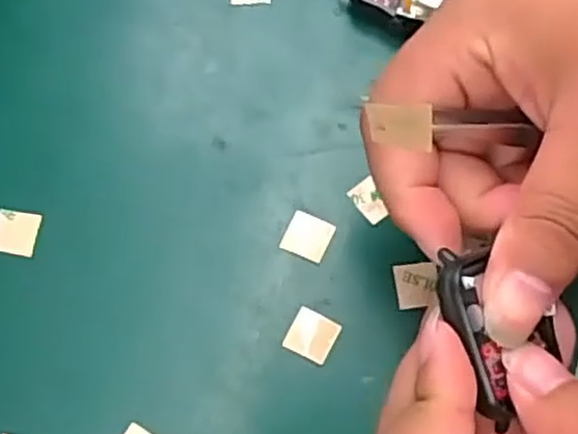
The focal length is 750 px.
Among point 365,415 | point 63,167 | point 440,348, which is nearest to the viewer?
point 440,348

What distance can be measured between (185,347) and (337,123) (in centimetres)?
9.9

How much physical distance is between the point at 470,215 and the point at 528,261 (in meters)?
0.031

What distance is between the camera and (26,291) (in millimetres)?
254

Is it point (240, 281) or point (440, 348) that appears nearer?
point (440, 348)

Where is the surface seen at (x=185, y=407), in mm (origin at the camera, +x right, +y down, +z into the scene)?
(-34, 62, 240)

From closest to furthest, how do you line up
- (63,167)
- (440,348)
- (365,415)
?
(440,348)
(365,415)
(63,167)

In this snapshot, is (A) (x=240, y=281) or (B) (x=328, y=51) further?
(B) (x=328, y=51)

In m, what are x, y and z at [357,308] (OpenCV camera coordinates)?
(0.023, 0.031, 0.253)

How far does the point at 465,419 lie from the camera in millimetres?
170

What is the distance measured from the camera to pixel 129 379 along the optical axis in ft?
0.796

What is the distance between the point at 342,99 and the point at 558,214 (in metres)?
0.112

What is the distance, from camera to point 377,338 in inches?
9.81

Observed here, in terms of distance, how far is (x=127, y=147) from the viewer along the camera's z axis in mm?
273

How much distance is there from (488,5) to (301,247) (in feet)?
0.337

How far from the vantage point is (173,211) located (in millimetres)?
266

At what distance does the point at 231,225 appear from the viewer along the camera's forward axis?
10.33 inches

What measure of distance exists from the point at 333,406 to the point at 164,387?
5.6 cm

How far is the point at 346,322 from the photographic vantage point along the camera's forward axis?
25.1 cm

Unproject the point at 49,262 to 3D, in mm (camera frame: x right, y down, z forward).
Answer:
(-82, 16, 258)

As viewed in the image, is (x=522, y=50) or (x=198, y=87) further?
(x=198, y=87)

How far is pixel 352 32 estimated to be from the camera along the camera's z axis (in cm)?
29.2
